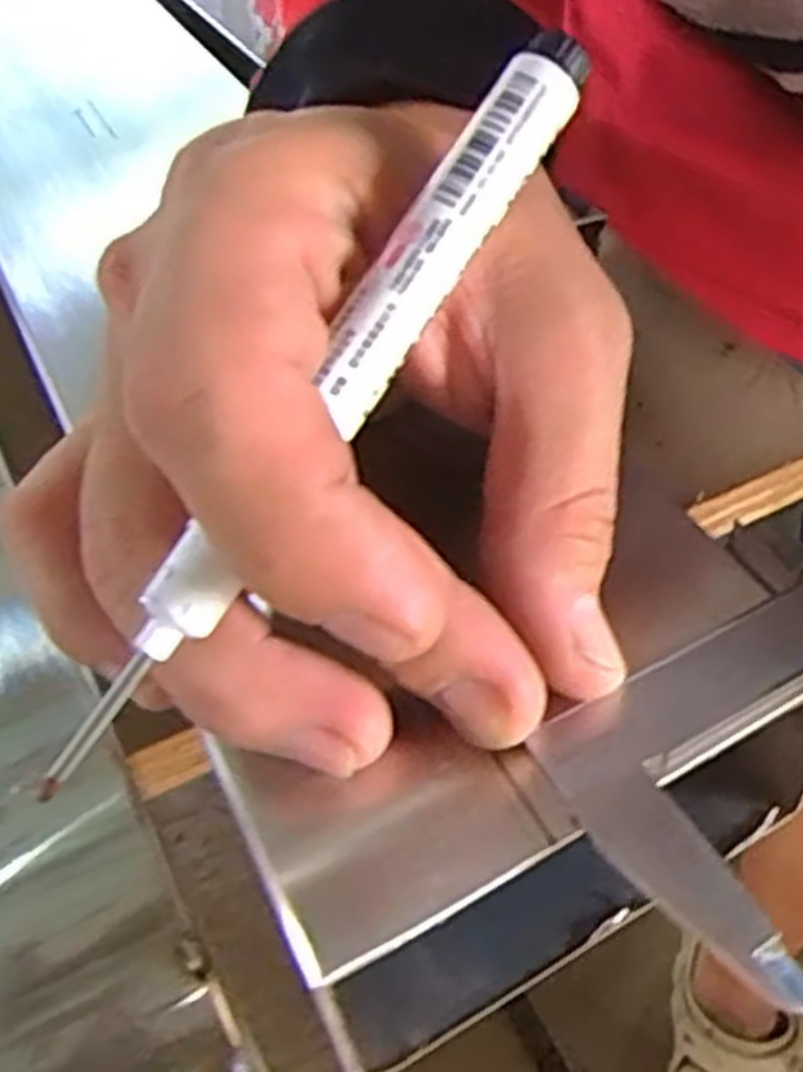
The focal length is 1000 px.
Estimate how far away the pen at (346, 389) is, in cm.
13.9
